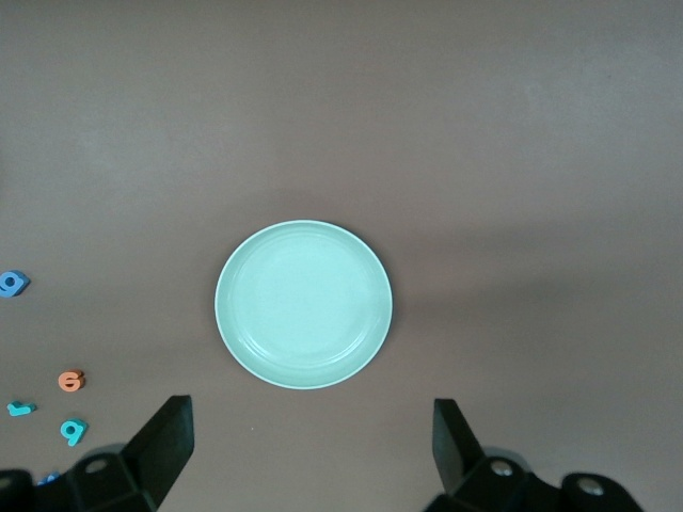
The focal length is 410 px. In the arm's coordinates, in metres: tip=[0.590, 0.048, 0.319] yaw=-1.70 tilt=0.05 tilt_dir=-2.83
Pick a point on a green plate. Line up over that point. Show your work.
Green plate: pixel (304, 290)
Going straight down, the gripper lands at: (326, 265)
Gap right in the picture ≈ -0.027 m
Gap up in the picture ≈ -0.029 m
Picture right, in the arm's axes = (cos(yaw), sin(yaw)) = (cos(-1.70), sin(-1.70)) = (-0.129, -0.992)
Picture up, in the arm's axes = (-sin(yaw), cos(yaw)) = (0.992, -0.129)
Move = gap right × picture right + gap up × picture up = -0.027 × (-0.129, -0.992) + (-0.029) × (0.992, -0.129) = (-0.025, 0.031) m
Target = tip + move = (0.590, 0.048) + (-0.025, 0.031) = (0.565, 0.079) m
Distance to move = √((-0.025)² + 0.031²) = 0.040 m
Lined up before moving (within 0.02 m)? 0.040 ≥ 0.02, so no
